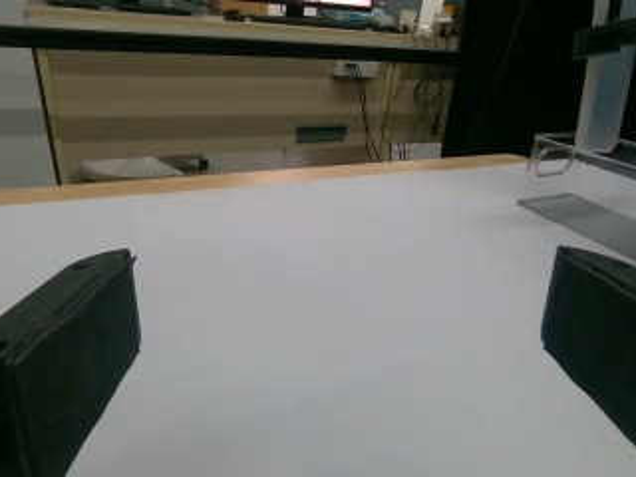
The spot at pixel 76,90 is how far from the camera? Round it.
It's 1.2 metres away.
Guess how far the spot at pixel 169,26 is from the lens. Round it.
About 1.2 metres from the camera.
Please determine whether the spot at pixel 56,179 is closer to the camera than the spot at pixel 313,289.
nope
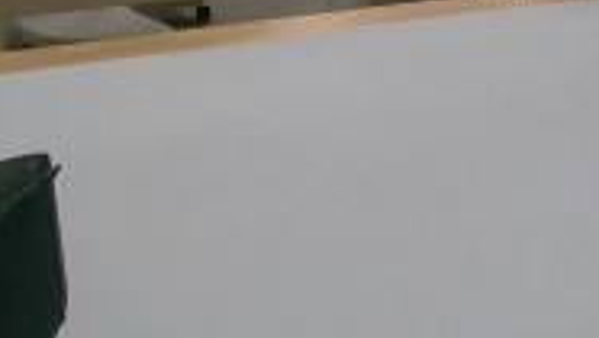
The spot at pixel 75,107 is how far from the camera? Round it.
It's 0.4 metres away.
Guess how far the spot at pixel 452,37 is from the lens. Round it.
About 0.5 metres from the camera.
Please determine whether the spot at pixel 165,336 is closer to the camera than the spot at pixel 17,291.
nope
